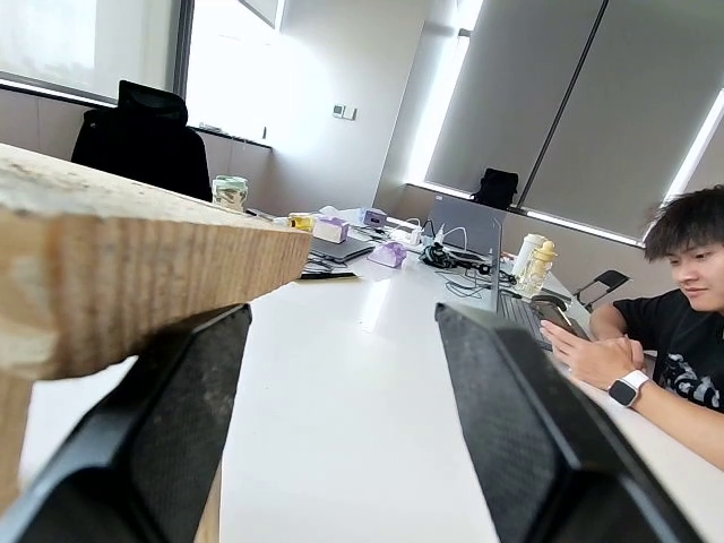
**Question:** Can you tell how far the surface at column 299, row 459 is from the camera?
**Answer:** Approximately 31.8 cm.

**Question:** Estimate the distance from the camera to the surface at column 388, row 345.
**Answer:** Approximately 55.7 cm.

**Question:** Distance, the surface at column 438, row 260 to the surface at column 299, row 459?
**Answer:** Approximately 90.4 cm.

